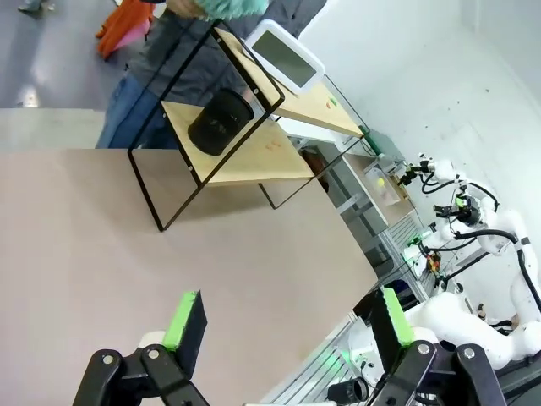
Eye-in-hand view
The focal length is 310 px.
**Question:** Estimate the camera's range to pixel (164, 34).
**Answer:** 69.5cm.

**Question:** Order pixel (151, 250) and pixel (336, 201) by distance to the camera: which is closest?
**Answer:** Pixel (151, 250).

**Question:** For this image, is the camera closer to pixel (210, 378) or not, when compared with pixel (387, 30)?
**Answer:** Yes.

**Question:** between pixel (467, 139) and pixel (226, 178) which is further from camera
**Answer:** Pixel (467, 139).

